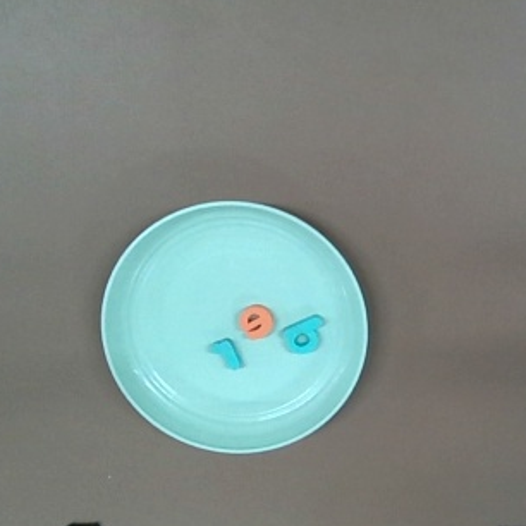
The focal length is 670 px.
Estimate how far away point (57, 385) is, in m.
0.535
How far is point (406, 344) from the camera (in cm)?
53.3
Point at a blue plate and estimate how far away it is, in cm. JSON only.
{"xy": [236, 322], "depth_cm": 51.8}
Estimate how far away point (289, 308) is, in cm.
51.6
